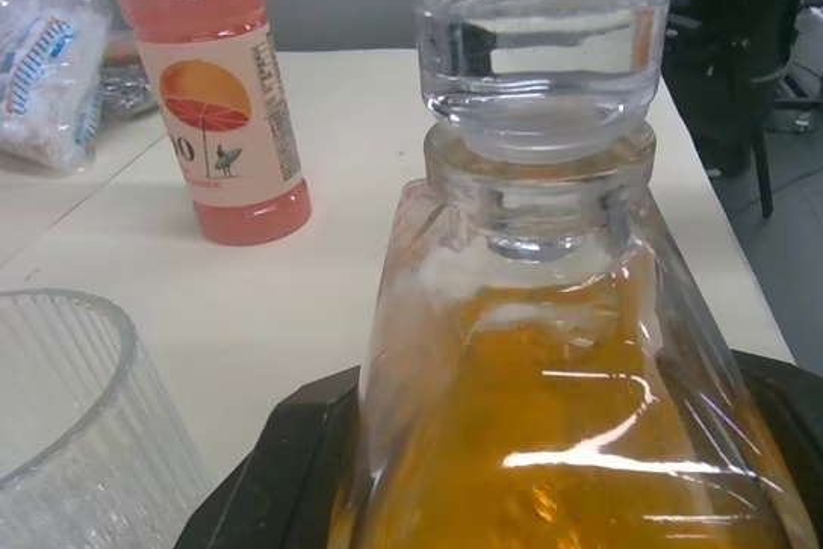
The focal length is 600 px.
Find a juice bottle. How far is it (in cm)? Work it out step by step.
Position in the image: (192, 9)
Opposite edges: (162, 107), (280, 81)
Size in pixels = √((280 − 162)² + (107 − 81)²) = 121 px
Real size ≈ 5.7 cm
Depth = focal length × real size / size in pixels = 600 × 5.7 / 121 = 28.3 cm
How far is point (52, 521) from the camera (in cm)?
10.0
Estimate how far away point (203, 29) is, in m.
0.26
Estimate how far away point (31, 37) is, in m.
0.39
